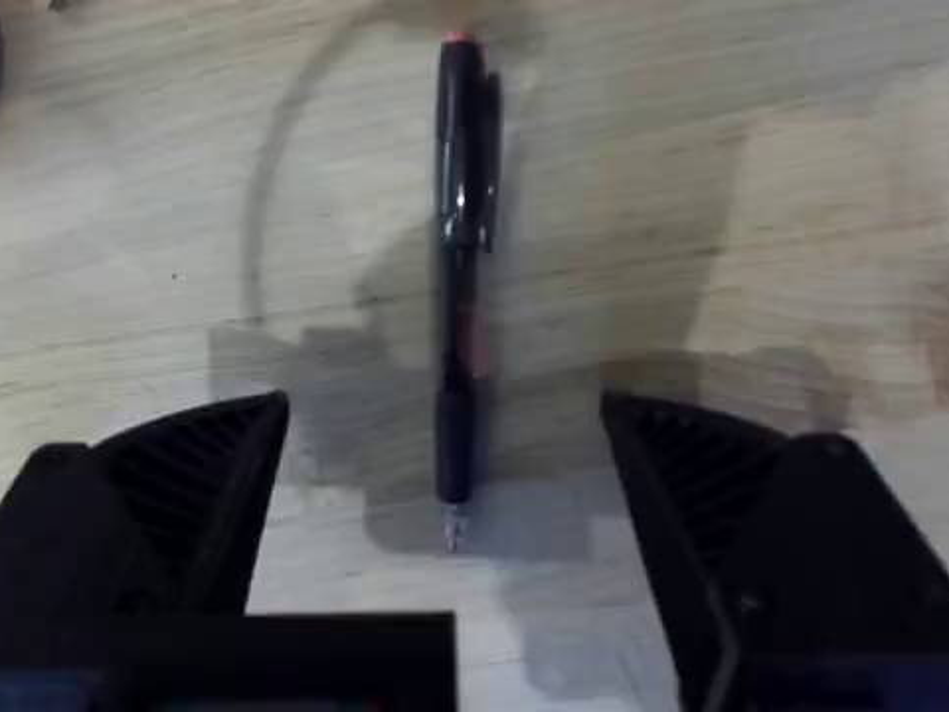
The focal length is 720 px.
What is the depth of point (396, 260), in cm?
20.7
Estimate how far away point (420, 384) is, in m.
0.215
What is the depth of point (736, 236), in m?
0.192
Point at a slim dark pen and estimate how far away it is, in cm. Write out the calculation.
Pixel: (467, 169)
Edge pixels: (458, 545), (470, 38)
Apparent span = √((470 - 458)² + (545 - 38)²) = 507 px
Real span ≈ 14.4 cm
Distance from the camera = focal length × real span / apparent span = 720 × 14.4 / 507 = 20.4 cm
